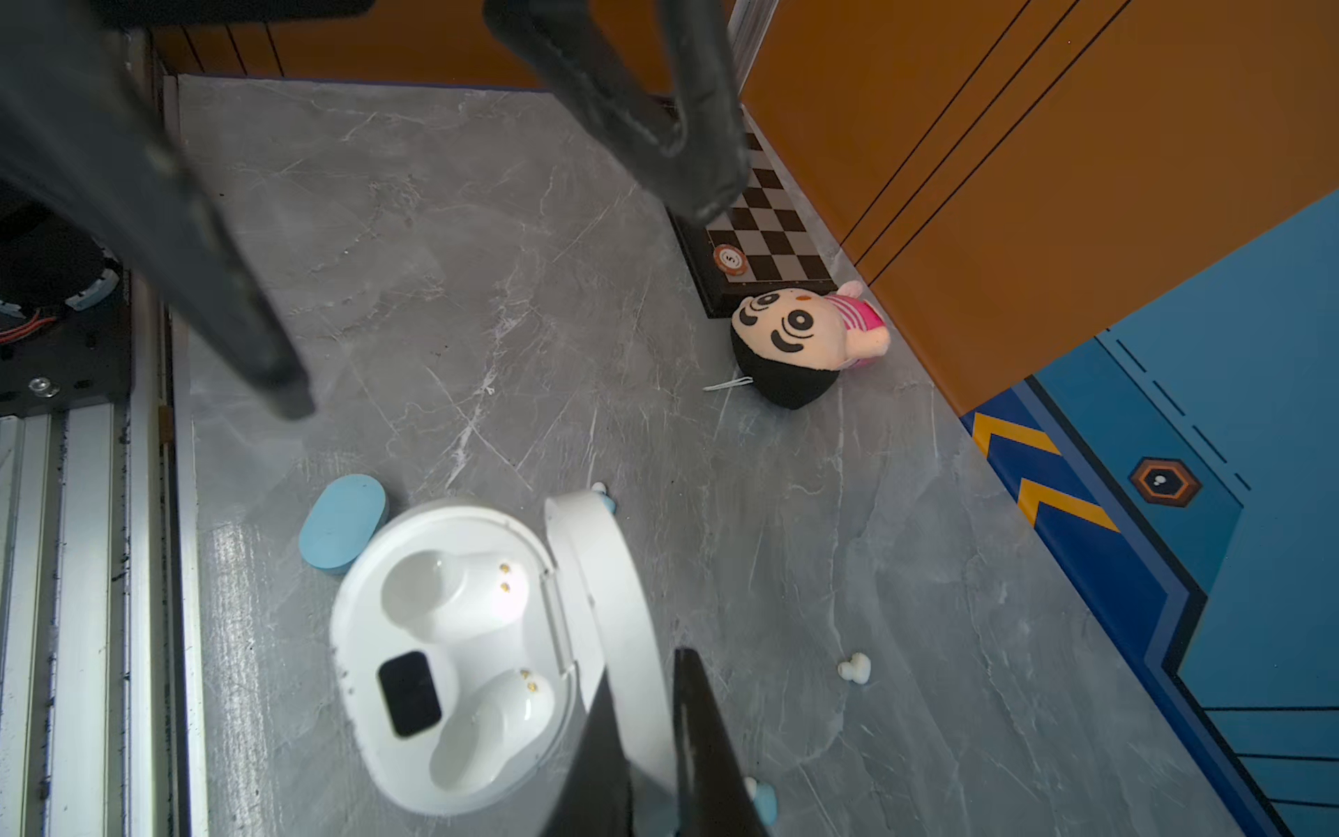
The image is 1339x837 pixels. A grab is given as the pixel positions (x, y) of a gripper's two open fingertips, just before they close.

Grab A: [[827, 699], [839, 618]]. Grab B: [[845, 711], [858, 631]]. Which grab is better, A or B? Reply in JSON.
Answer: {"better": "B", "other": "slips"}

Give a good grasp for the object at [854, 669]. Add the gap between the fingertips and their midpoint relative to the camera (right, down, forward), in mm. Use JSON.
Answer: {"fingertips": [[846, 635], [858, 701]], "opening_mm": 44, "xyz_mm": [159, 198, 377]}

